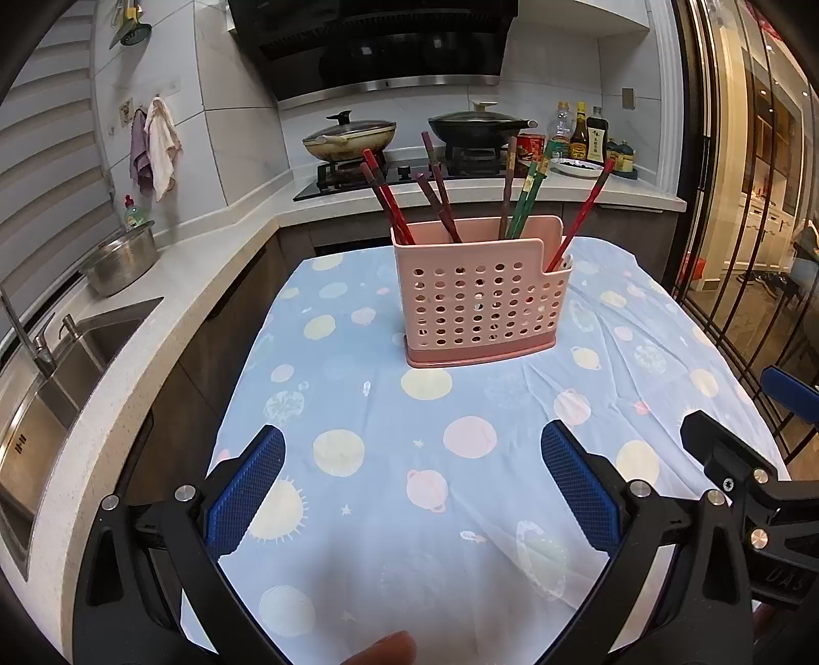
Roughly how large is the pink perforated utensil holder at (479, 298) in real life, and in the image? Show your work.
Real size ≈ 15.9 cm
Edges: (478, 218), (493, 360)
Size in pixels = √((493 − 478)² + (360 − 218)²) = 143 px
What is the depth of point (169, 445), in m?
0.335
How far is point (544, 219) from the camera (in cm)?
31.5
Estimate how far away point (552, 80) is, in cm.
93.5
